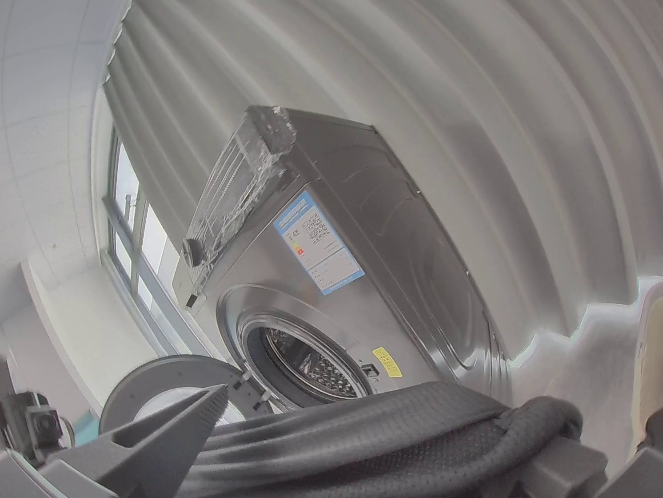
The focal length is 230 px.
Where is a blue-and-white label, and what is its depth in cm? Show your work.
Location: (314, 242)
Edge pixels: (288, 206), (344, 285)
Size in the image = sqrt((344 - 288)**2 + (285 - 206)**2) = 97 px
Real size ~ 11.0 cm
Distance from the camera = focal length * real size / size in the image = 230 * 11.0 / 97 = 26.1 cm
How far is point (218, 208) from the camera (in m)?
0.314
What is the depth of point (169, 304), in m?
2.408
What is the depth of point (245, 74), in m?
0.624
